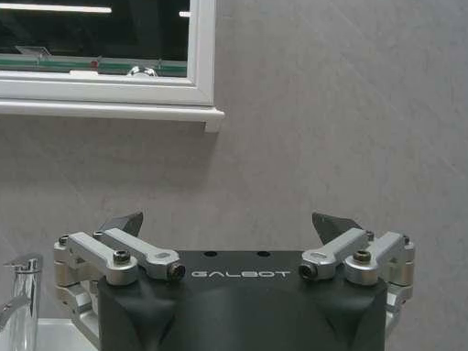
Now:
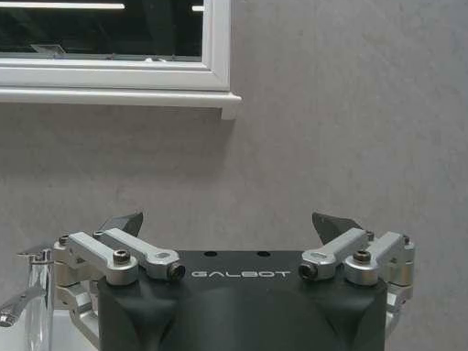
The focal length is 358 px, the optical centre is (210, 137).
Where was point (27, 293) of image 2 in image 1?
[12, 303]
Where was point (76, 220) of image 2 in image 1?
[62, 229]
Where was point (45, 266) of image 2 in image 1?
[30, 275]
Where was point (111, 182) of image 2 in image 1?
[97, 192]
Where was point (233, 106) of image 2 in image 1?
[216, 121]
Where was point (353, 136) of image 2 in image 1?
[332, 149]
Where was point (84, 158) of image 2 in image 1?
[71, 168]
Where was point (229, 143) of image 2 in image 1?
[213, 155]
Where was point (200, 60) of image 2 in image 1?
[185, 73]
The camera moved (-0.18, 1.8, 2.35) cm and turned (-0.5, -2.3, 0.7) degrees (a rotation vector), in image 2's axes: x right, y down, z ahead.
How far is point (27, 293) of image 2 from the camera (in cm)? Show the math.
Match in image 1: (12, 303)
Lens distortion: small
With the camera's turn undone = (12, 303) rotated by (0.5, 2.3, -0.7) degrees = (33, 298)
Disparity in x = 33 − 27 = 6 px, too small to triangulate
Estimated depth ≈ 53.9 cm
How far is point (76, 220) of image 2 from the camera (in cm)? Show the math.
Match in image 1: (62, 229)
Lens distortion: small
With the camera's turn undone = (62, 229) rotated by (0.5, 2.3, -0.7) degrees = (80, 226)
Disparity in y = 226 − 220 = 6 px, too small to triangulate
Estimated depth ≈ 67.7 cm
